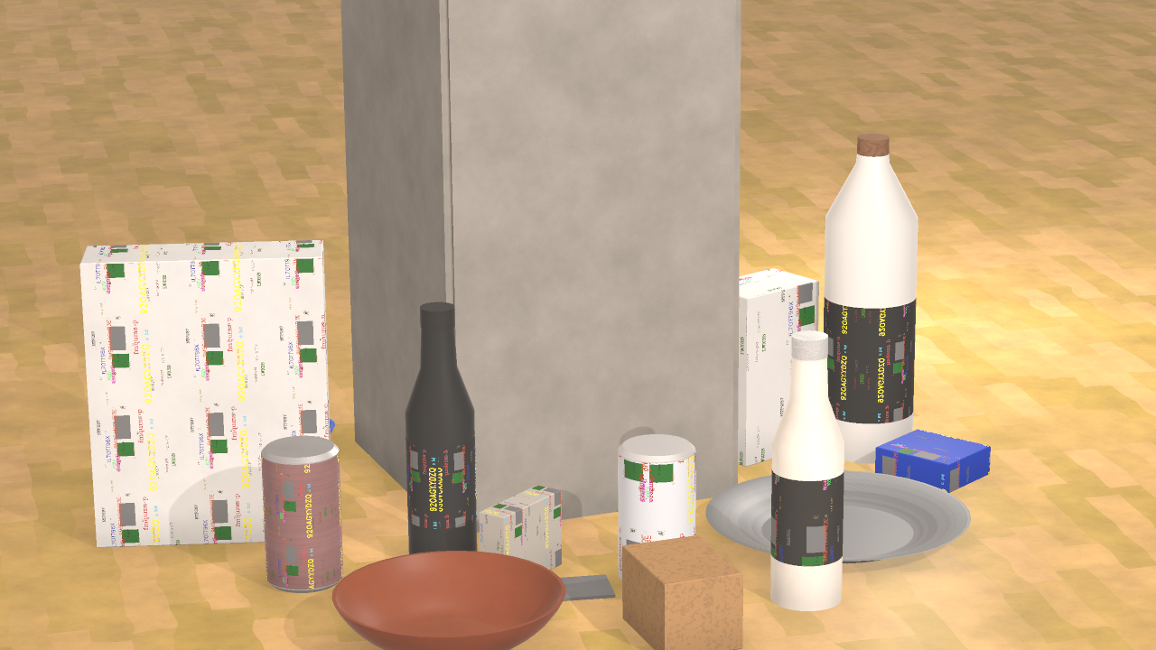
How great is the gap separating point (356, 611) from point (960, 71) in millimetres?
2470

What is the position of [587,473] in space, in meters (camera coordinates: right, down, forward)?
(0.009, 0.135, 2.587)

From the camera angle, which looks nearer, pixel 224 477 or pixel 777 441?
pixel 777 441

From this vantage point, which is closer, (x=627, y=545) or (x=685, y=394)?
(x=627, y=545)

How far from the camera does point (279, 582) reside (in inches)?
95.34

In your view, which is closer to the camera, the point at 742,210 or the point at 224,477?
the point at 224,477

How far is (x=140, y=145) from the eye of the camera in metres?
4.100

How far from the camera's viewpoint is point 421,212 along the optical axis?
253.1 centimetres

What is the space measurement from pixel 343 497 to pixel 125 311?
1.001ft

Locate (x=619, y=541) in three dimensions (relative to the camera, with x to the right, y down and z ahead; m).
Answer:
(0.035, 0.185, 2.429)

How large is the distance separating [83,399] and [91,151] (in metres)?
1.181

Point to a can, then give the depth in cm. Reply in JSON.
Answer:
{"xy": [655, 490], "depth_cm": 238.8}

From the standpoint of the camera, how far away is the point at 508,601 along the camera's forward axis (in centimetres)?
236.0

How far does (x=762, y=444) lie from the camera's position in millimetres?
2734

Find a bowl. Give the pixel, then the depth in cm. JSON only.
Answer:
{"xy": [449, 600], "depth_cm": 237.4}

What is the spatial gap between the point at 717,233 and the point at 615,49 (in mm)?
203

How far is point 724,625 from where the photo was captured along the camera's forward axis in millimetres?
2285

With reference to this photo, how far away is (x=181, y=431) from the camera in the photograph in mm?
2506

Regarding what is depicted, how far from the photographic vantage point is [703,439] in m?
2.624
